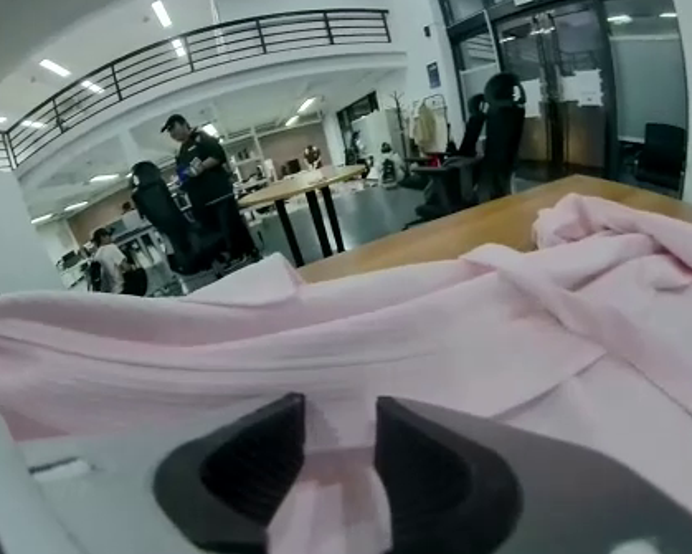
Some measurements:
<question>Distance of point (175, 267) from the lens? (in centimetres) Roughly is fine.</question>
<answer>160cm</answer>
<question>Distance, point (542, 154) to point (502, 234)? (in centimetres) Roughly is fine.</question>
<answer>417cm</answer>
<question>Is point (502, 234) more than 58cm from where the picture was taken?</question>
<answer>no</answer>
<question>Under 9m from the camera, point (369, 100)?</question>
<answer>yes</answer>
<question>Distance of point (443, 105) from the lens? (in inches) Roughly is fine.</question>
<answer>149in</answer>
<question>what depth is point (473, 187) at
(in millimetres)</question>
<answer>1221mm</answer>
